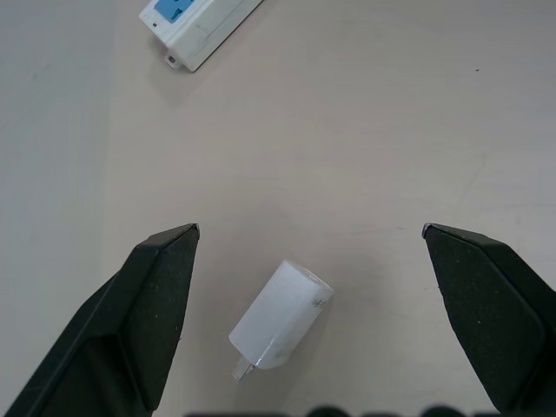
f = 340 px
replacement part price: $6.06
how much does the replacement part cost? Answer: $6.06
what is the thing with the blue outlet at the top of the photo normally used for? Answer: it's normally used for plugging in electrical devices to give them power.
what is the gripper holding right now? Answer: it isn't holding anything, its fingers are open and empty.
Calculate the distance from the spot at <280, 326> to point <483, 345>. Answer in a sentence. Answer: The vector from the spot at <280, 326> to point <483, 345> has a length of 0.078 m.
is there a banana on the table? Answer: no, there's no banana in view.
